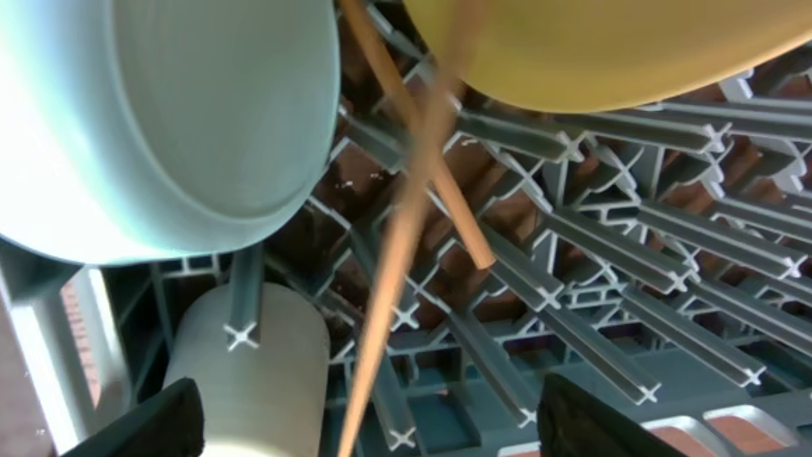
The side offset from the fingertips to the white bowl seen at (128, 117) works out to 1.7 in left.
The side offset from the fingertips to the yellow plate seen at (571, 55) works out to 2.1 in right.
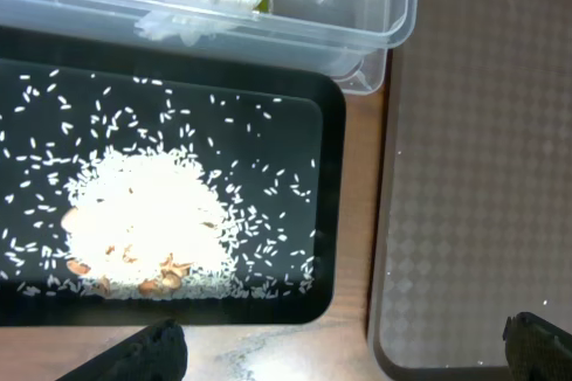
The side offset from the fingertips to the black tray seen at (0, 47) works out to 9.1 in left.
